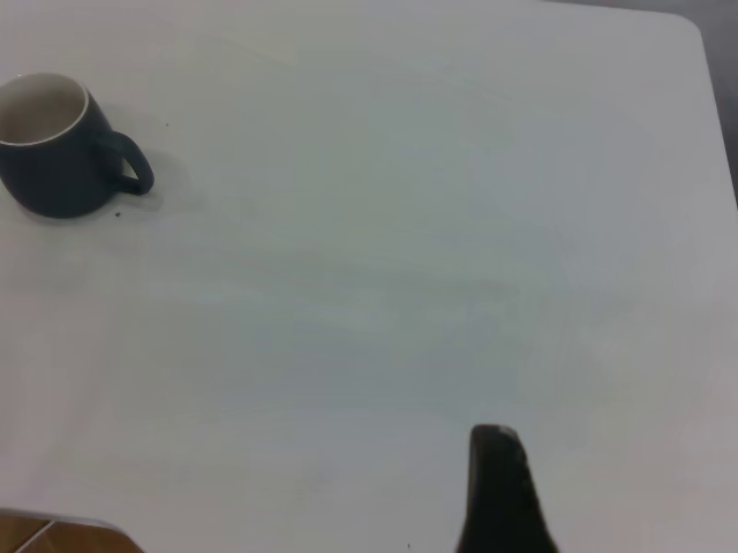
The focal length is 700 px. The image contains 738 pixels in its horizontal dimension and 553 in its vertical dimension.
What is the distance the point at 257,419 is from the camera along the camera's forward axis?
47.4 centimetres

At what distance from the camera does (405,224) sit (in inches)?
21.95

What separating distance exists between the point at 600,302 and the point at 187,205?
32.8 centimetres

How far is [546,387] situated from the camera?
0.49 metres

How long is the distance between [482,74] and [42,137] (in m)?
0.38

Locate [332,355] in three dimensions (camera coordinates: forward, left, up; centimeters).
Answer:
(49.8, 2.1, -5.2)

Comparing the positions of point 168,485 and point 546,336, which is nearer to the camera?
point 168,485

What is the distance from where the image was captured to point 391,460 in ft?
1.51

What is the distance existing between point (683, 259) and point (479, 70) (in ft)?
0.81

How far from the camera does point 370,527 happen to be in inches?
17.30

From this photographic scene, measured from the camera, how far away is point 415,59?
65.2 centimetres

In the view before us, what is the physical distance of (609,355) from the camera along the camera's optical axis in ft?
1.64

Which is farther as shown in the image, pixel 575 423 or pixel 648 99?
pixel 648 99

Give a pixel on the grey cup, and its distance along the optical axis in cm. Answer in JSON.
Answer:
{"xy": [52, 149], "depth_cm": 49.9}

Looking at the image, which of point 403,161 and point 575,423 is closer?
point 575,423

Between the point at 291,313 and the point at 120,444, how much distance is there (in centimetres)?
14.4

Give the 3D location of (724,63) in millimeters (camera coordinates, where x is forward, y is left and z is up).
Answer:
(757, -387, 235)

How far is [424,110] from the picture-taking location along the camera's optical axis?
62.0cm
